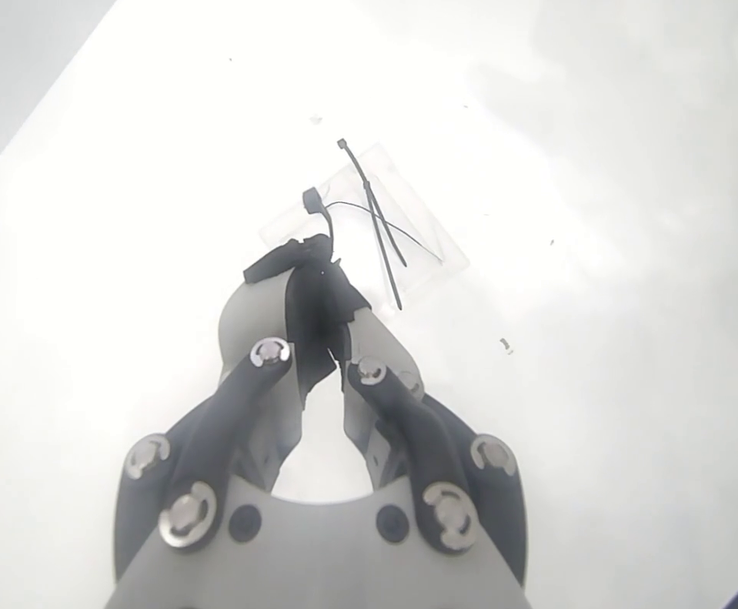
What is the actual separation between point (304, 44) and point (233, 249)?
0.533 ft

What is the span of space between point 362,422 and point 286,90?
0.248 meters

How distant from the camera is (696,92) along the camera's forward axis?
252mm

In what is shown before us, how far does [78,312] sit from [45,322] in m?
0.030

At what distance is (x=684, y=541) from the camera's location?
26.5cm

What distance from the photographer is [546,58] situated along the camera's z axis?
24.7 cm

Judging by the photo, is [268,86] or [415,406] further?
[268,86]

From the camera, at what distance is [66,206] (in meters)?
0.236

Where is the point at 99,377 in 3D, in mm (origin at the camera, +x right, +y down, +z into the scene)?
(-208, 56, 243)

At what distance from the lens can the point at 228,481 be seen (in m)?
0.065

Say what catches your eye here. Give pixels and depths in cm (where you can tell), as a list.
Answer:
- clear sheet (425, 219)
- table (160, 143): 23.6 cm

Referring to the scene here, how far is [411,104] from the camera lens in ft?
0.800

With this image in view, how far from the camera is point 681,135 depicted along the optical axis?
0.831 feet

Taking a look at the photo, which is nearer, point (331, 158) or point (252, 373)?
point (252, 373)

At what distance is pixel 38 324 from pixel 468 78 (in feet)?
1.226

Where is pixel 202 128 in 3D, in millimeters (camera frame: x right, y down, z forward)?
(-128, -134, 237)

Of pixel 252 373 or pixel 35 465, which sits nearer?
pixel 252 373

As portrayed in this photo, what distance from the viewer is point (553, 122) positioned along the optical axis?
0.249m
